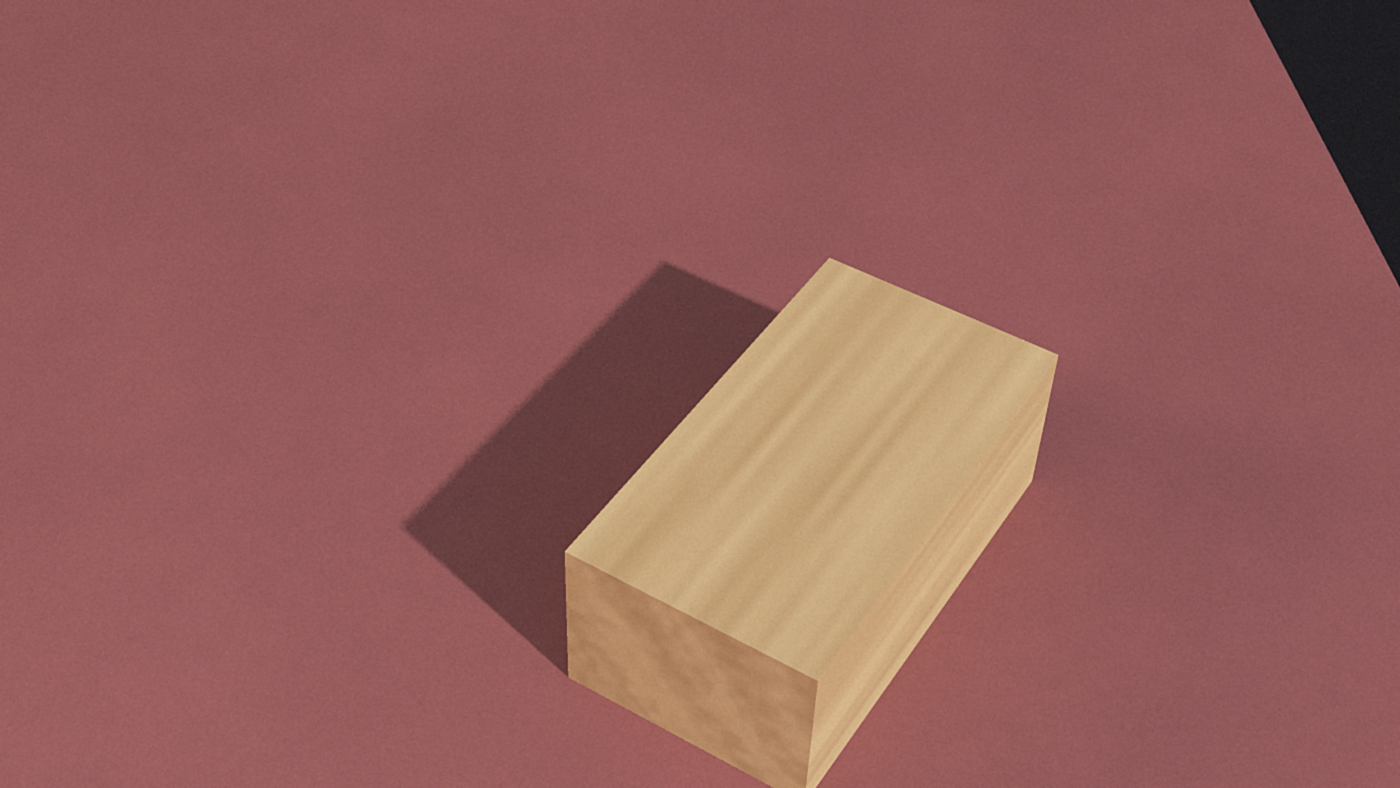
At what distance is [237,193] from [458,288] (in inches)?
1.72

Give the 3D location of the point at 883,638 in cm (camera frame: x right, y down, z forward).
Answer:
(2.3, 3.0, 25.5)

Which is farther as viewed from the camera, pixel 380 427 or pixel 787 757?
pixel 380 427

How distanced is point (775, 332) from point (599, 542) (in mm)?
44

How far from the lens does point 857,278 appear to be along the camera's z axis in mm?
286

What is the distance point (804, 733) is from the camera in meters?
0.245

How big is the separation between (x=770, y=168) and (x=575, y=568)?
113mm

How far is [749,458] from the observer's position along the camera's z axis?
0.856ft

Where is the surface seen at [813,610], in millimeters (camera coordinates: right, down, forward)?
(14, 26, 244)

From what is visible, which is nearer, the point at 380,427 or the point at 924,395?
the point at 924,395

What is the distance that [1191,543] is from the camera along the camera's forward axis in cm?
28.6

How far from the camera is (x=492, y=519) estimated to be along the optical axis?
28.6cm

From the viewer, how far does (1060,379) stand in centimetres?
30.9

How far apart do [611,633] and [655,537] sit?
1.4 cm

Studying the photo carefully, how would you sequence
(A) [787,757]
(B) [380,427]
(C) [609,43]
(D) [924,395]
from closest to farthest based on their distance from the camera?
1. (A) [787,757]
2. (D) [924,395]
3. (B) [380,427]
4. (C) [609,43]

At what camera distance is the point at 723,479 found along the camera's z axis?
25.8cm

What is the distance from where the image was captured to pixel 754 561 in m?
0.249
